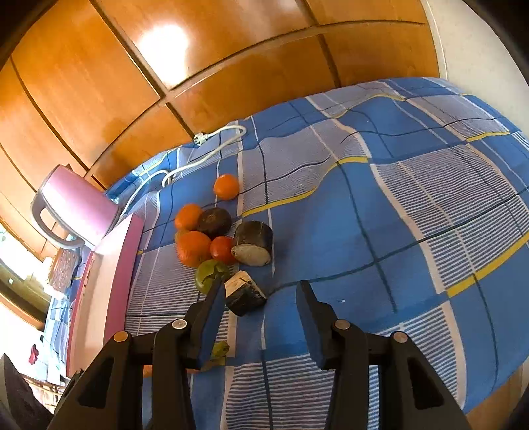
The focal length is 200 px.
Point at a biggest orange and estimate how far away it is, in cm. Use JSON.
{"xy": [193, 244], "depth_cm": 20.0}
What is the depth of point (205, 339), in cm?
7.4
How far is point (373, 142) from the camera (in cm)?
20.1
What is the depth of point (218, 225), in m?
0.222
